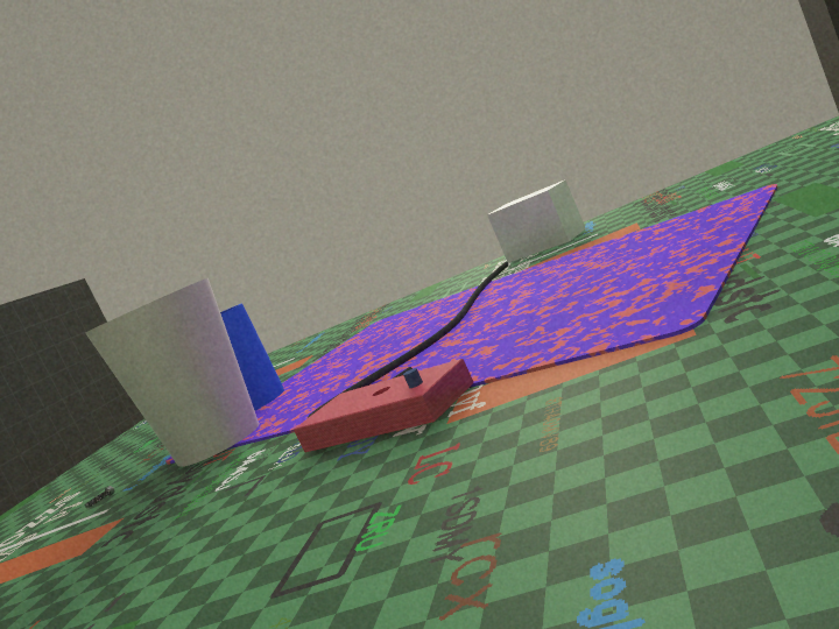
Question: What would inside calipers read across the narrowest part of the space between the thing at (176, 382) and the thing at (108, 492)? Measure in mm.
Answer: Approximately 50mm.

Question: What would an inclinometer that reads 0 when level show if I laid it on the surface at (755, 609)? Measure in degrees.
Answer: Approximately 0°.

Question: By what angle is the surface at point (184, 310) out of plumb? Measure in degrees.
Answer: Approximately 7°.

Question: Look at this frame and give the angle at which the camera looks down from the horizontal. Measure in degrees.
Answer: Approximately 8°.

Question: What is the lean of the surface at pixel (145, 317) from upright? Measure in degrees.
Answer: Approximately 7°.

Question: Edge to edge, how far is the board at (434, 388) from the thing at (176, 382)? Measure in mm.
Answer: Approximately 106mm.

